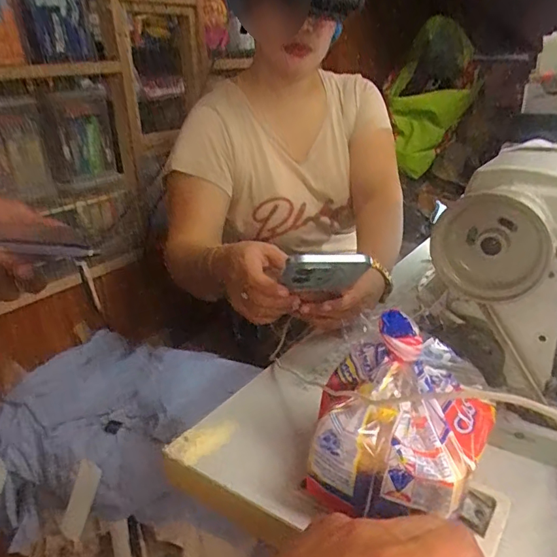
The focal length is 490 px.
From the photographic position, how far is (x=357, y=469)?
1.091 feet

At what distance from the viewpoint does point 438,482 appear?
0.302m

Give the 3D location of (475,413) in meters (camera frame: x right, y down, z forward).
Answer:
(0.138, 0.095, 0.340)

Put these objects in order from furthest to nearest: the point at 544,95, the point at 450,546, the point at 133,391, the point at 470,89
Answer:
the point at 470,89, the point at 133,391, the point at 544,95, the point at 450,546

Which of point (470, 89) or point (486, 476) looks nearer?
point (486, 476)

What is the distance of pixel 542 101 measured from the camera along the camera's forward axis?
0.468 meters

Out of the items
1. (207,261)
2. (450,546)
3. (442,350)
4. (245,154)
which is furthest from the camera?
(245,154)

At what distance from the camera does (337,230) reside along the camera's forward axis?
83.1 centimetres

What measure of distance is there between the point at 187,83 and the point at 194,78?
0.048 meters

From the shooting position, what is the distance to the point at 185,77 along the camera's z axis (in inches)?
49.15

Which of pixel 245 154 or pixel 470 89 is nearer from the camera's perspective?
pixel 245 154

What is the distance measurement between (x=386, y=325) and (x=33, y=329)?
0.765 m

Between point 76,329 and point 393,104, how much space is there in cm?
112.4

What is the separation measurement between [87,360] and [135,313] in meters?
0.139

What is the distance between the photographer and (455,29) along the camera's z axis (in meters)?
1.531

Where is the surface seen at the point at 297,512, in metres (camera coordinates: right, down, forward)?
(0.014, 0.174, 0.361)

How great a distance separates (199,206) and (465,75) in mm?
1168

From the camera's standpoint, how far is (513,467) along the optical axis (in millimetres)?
384

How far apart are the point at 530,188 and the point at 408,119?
123.2 cm

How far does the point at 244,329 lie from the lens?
106.3 centimetres

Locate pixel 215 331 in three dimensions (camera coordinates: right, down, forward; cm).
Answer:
(-13.8, 11.5, 106.1)

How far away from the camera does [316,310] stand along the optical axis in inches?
21.71
